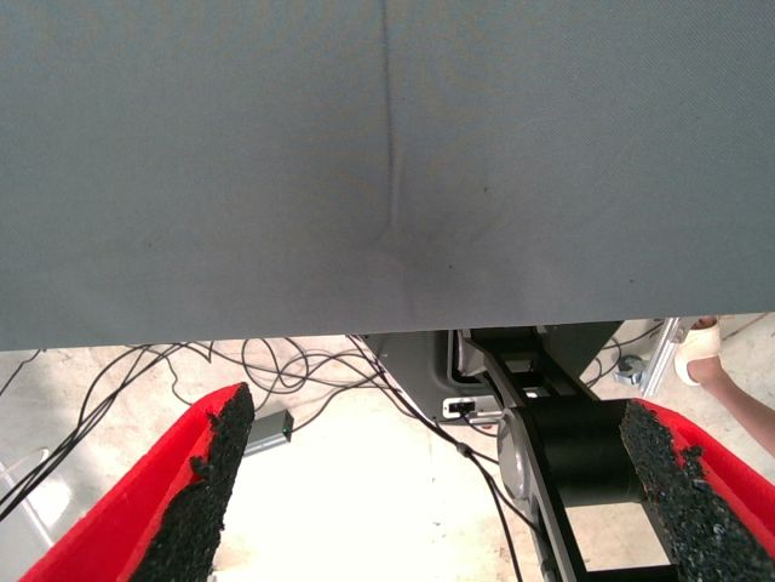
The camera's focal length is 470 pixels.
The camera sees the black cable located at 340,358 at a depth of 1.251 m.
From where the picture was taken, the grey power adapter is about 1.304 m away.
